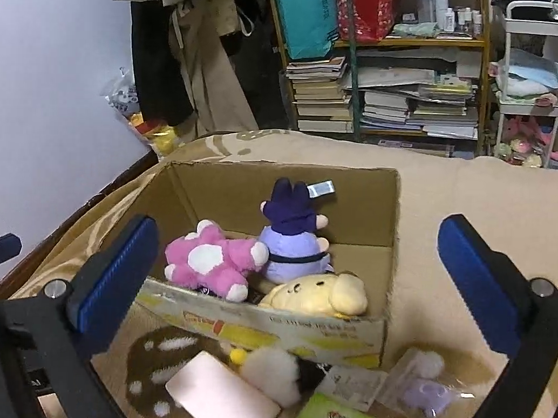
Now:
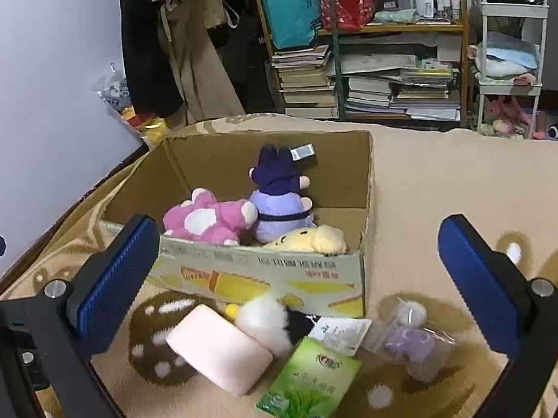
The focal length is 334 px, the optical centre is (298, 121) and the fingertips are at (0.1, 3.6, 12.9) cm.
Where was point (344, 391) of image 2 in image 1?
out of view
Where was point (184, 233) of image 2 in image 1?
[188, 271]
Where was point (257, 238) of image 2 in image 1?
[267, 278]
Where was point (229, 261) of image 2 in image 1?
[237, 315]
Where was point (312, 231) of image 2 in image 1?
[330, 282]
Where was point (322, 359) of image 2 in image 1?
[334, 415]
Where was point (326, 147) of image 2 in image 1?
[347, 184]
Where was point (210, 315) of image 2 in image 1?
[212, 364]
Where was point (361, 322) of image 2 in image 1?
[376, 374]
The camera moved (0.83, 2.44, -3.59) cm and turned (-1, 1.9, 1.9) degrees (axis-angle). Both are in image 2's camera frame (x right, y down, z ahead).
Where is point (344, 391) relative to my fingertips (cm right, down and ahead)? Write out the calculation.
Same point in image 1: out of view, so can't triangulate
Depth by eye ≈ 19.1 cm
Right of the camera ≈ 3.5 cm
Down from the camera ≈ 20.6 cm
From the fingertips = (right, down, depth) − fingertips = (3.5, 20.6, 19.1) − (0.1, 3.6, 12.9) = (3.4, 17.0, 6.2) cm
Between the fingers? no
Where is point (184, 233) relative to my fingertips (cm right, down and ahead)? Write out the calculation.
Same point in image 1: (188, 271)
Lens distortion: too large to triangulate
Depth by eye ≈ 31.5 cm
Right of the camera ≈ -11.7 cm
Down from the camera ≈ 11.5 cm
From the fingertips = (right, down, depth) − fingertips = (-11.7, 11.5, 31.5) − (0.1, 3.6, 12.9) = (-11.8, 7.9, 18.6) cm
Between the fingers? no
